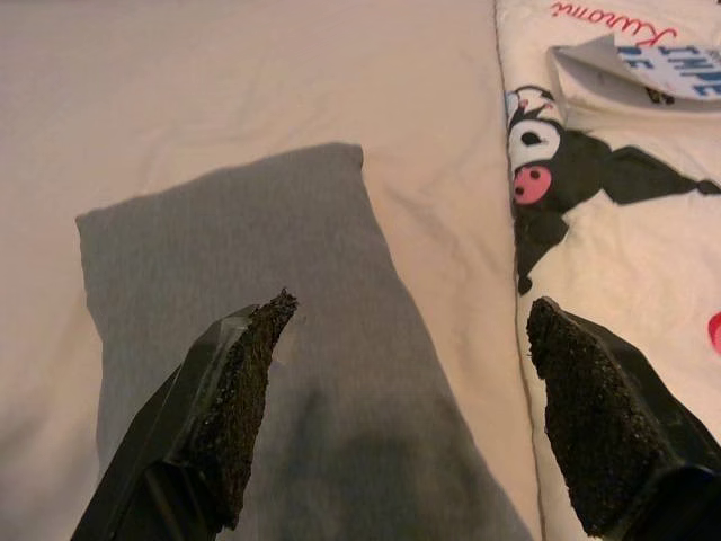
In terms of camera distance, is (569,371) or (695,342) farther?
(695,342)

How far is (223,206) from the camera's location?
1.135 ft

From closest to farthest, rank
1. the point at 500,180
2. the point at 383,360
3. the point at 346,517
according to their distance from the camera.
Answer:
the point at 346,517, the point at 383,360, the point at 500,180

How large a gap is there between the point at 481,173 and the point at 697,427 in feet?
1.399

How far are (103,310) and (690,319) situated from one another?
418mm

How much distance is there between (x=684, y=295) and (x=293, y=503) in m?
0.308

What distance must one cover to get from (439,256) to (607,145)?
193mm

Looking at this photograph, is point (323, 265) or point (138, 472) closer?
point (138, 472)

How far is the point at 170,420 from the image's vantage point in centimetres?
7.0

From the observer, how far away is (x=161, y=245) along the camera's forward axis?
1.097 feet

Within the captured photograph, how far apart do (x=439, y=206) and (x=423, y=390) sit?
0.235m

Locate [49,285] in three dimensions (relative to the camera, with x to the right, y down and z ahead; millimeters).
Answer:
(-297, 22, 430)

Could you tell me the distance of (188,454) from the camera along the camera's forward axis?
0.066 m

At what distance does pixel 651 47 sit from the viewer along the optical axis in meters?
0.514

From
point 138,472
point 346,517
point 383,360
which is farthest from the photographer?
point 383,360

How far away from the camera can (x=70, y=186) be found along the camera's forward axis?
0.511m

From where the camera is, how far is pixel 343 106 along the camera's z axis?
0.560m

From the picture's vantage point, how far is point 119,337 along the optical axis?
0.297 m

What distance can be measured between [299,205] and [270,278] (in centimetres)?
7.2

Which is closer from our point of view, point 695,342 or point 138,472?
point 138,472

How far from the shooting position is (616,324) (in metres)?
0.330

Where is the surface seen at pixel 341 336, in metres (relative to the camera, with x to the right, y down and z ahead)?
(-0.011, 0.044, 0.272)

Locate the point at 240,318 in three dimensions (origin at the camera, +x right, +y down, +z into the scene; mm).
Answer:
(-25, 12, 95)
